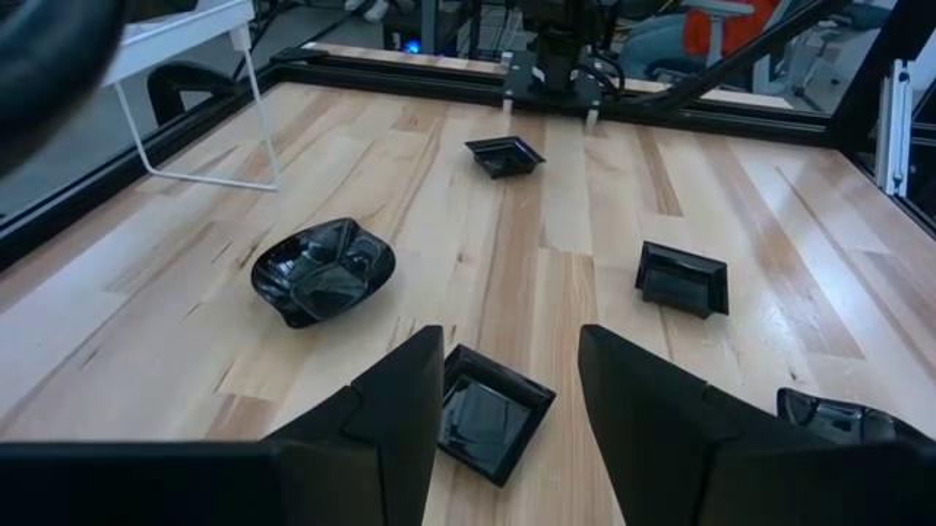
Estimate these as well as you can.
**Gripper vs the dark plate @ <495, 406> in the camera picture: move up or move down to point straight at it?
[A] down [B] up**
[A] down

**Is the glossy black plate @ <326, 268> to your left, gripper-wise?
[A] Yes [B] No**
[A] Yes

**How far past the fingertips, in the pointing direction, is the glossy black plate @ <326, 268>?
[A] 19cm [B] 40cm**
[A] 19cm

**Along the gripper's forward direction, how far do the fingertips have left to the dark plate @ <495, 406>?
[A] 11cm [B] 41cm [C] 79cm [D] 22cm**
[A] 11cm

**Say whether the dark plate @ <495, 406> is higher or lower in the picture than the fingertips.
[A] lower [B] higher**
[A] lower

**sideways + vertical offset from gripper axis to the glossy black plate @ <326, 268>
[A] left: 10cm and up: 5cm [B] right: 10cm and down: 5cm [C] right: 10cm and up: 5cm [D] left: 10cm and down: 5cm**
[D] left: 10cm and down: 5cm

